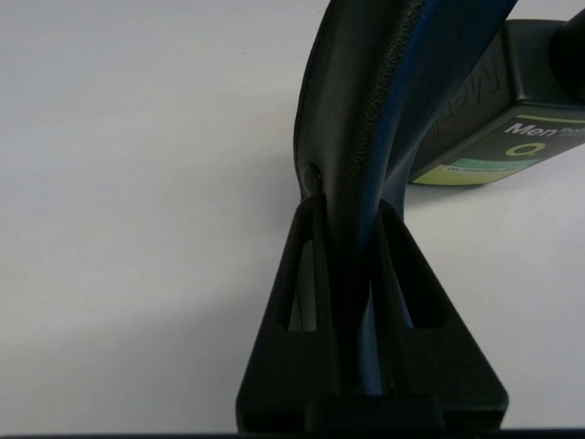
[INFO] the spot at (576, 209) vs the pump bottle @ (501, 121) farther: spot at (576, 209)
[INFO] the spot at (201, 215) observed depth (mm): 210
[INFO] camera depth of the spot at (35, 367) (mm): 185
[INFO] range to the spot at (88, 97) (mm): 216
[INFO] the spot at (509, 330) camera range (mm): 218
[INFO] the spot at (104, 193) depth from viewpoint (mm): 206
